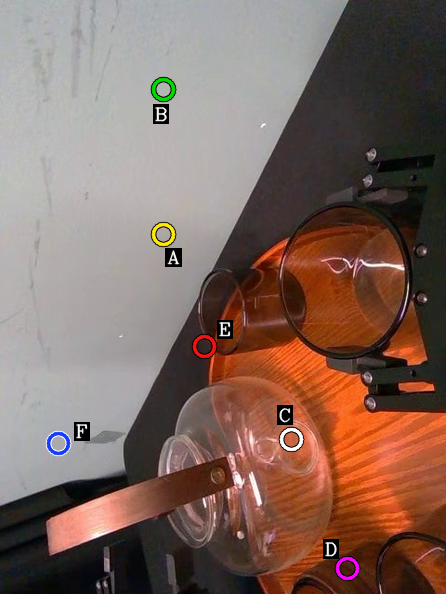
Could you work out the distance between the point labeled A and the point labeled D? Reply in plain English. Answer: Roughly 319mm.
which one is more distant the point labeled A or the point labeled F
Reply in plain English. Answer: The point labeled F.
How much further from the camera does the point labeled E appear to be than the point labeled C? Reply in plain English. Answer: Around 216mm, I think.
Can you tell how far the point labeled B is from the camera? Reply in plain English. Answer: 276mm from the camera.
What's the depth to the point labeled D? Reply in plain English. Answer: Somewhere near 226mm.
